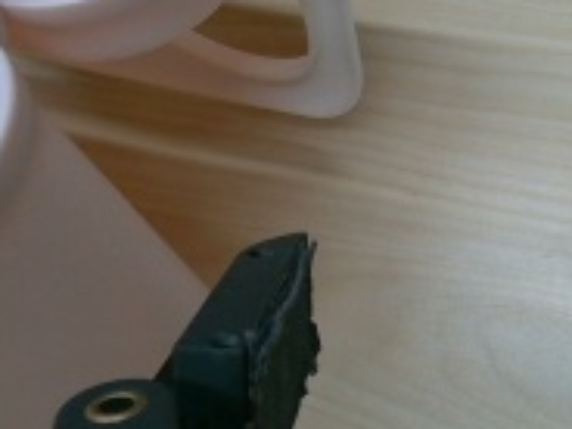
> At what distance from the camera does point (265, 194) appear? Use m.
0.247
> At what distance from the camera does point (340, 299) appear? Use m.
0.217
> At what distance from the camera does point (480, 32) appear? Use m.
0.256
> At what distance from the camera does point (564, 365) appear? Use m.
0.183
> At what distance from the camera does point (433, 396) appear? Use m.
0.191
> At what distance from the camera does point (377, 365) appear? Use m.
0.202
